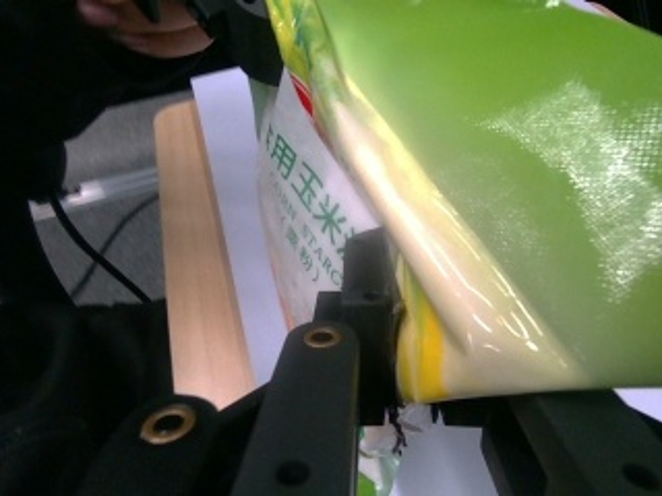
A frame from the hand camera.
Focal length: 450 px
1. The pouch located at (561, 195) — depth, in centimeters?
6.7 cm.
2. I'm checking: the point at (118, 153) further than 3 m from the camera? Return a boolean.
False
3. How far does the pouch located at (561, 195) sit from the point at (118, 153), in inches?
63.1 in.
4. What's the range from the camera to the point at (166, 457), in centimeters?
5.5 cm.
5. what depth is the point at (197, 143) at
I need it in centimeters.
48.7 cm.
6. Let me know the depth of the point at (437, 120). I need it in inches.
3.0 in.
